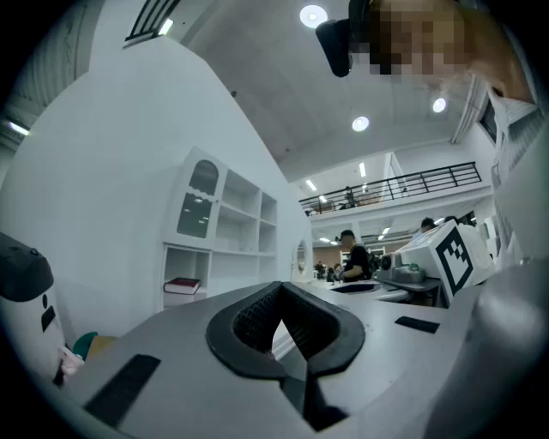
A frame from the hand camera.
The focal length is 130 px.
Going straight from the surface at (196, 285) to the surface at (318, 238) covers 19 feet.
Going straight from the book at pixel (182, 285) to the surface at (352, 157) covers 19 feet.
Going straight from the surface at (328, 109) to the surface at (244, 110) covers 9 feet.
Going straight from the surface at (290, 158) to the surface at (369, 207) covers 13 feet.
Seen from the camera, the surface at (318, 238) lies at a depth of 19 feet.
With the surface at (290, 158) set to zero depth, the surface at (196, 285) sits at -16 feet.
